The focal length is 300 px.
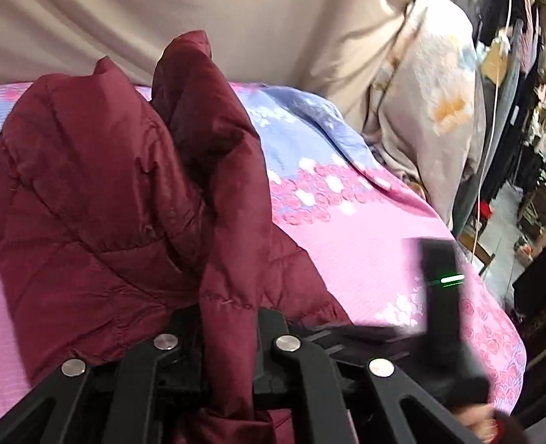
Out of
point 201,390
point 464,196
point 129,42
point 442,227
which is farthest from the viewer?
point 464,196

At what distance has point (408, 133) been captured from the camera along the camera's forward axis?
0.68 m

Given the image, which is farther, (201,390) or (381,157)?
(381,157)

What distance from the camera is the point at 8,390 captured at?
0.15 meters

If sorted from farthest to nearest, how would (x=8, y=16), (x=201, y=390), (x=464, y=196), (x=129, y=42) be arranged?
1. (x=464, y=196)
2. (x=129, y=42)
3. (x=8, y=16)
4. (x=201, y=390)

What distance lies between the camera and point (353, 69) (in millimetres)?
667

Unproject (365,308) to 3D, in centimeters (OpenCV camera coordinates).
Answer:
(13.0, 11.9, 39.5)

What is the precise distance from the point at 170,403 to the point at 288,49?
73.6 centimetres

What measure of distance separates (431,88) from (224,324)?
2.487 feet

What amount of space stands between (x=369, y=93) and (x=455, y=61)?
26.4 centimetres

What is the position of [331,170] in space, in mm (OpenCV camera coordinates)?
(121, -103, 605)

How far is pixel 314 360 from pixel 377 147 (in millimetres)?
757

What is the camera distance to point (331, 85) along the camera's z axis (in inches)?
26.35

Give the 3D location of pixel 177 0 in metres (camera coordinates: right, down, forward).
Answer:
(-0.153, -0.388, 0.405)

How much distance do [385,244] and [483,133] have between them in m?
0.48

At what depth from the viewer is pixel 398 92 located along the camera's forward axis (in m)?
0.68

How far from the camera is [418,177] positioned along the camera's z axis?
679 millimetres

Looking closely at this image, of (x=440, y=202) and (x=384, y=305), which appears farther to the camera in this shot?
(x=440, y=202)

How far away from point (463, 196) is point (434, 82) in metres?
0.41

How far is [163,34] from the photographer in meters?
0.45

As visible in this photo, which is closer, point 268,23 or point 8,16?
point 8,16

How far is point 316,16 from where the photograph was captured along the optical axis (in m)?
0.59

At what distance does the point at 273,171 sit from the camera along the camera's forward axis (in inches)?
21.03
